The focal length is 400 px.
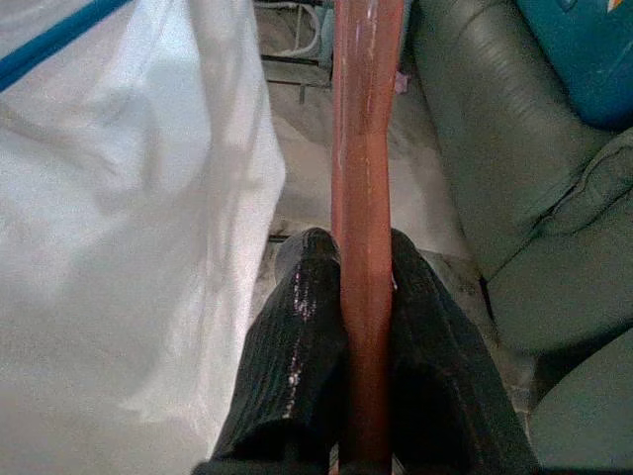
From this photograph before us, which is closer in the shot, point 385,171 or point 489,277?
point 385,171

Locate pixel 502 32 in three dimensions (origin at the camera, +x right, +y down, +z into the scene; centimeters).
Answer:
(39.7, -42.8, 84.6)

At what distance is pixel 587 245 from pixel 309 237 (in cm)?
66.1

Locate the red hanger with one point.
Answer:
(365, 148)

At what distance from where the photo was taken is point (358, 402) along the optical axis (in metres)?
0.063

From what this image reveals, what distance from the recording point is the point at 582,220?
0.600m

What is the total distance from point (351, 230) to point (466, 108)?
0.941 m

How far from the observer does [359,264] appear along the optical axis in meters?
0.066

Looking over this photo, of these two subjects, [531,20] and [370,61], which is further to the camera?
[531,20]

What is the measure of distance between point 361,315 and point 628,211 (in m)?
0.624

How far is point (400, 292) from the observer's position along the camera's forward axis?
0.067m

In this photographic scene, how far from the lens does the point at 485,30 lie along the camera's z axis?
34.48 inches

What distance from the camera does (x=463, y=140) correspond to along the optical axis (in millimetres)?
916

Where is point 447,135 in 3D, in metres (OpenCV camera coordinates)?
(0.328, -0.246, 0.996)

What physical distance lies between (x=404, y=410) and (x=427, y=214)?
3.310 ft

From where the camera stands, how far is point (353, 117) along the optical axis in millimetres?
71

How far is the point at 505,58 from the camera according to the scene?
81.4cm
